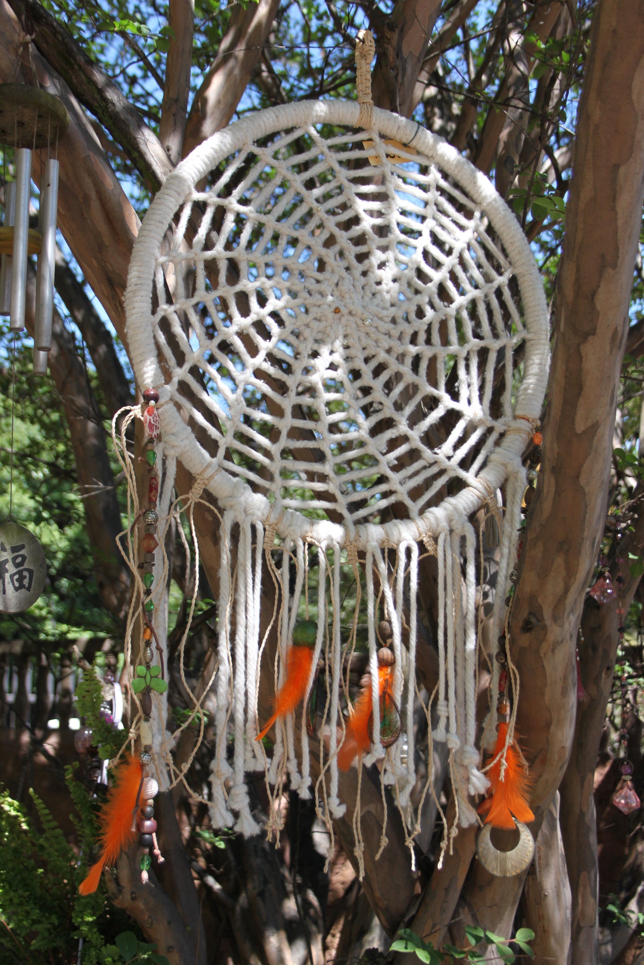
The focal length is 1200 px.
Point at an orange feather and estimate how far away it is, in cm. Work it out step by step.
Pixel: (116, 820)
Endpoints: (90, 893), (136, 758)
Size in pixels = √((136 - 90)² + (893 - 758)²) = 143 px
True size ≈ 12.1 cm
Depth = focal length · true size / size in pixels = 1200 · 12.1 / 143 = 101.5 cm
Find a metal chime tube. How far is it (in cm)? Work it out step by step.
Pixel: (47, 258)
Endpoints: (42, 349), (51, 160)
Size in pixels = √((51 - 42)² + (349 - 160)²) = 189 px
True size ≈ 17.0 cm
Depth = focal length · true size / size in pixels = 1200 · 17.0 / 189 = 107.9 cm
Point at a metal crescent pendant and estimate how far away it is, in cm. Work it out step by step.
Pixel: (505, 857)
Endpoints: (477, 853), (534, 852)
Size in pixels = √((534 - 477)² + (853 - 852)²) = 57 px
True size ≈ 5.3 cm
Depth = focal length · true size / size in pixels = 1200 · 5.3 / 57 = 111.6 cm
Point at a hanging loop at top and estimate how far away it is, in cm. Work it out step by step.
Pixel: (364, 76)
Endpoints: (364, 30), (365, 128)
Size in pixels = √((365 - 364)² + (128 - 30)²) = 98 px
True size ≈ 9.2 cm
Depth = focal length · true size / size in pixels = 1200 · 9.2 / 98 = 112.7 cm
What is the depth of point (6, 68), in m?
1.092
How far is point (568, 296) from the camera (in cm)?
99.9
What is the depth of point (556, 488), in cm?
102.7
